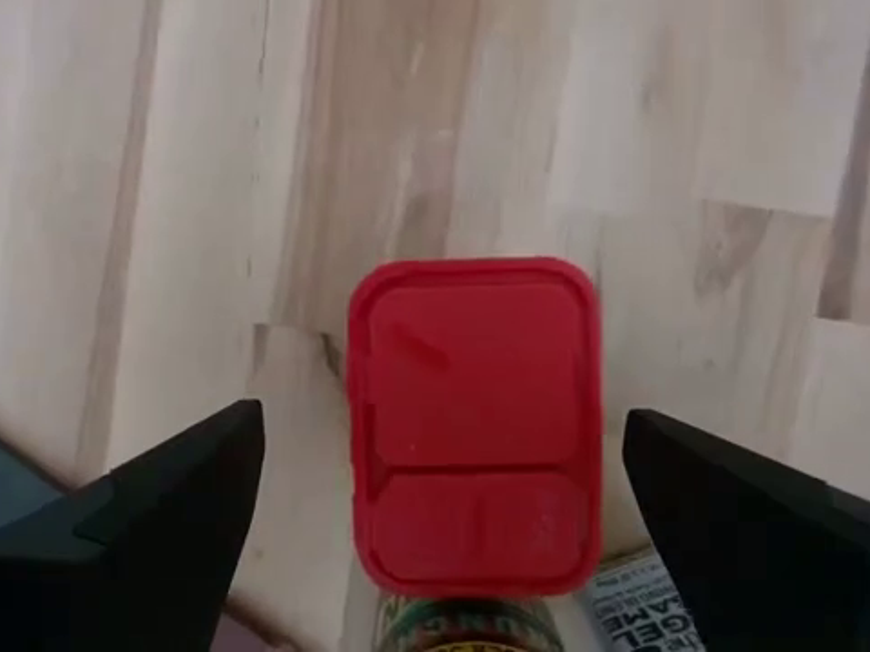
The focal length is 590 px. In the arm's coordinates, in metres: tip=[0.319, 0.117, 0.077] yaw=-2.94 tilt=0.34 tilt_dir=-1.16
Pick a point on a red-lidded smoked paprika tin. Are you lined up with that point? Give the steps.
Red-lidded smoked paprika tin: pixel (472, 354)
Spot straight below the gripper: (448, 428)
Gap right in the picture: about 0.004 m
Gap up in the picture: about 0.014 m
Picture right, in the arm's axes = (cos(yaw), sin(yaw)) = (cos(-2.94), sin(-2.94)) = (-0.980, -0.200)
Picture up, in the arm's axes = (-sin(yaw), cos(yaw)) = (0.200, -0.980)
Move = gap right * picture right + gap up * picture up = 0.004 * (-0.980, -0.200) + 0.014 * (0.200, -0.980) = (-0.001, -0.015) m
New position = tip + move = (0.319, 0.117) + (-0.001, -0.015) = (0.318, 0.102) m
Length of the move = sqrt((-0.001)^2 + (-0.015)^2) = 0.015 m
Lined up (within 0.02 m)? 0.015 < 0.02, so yes
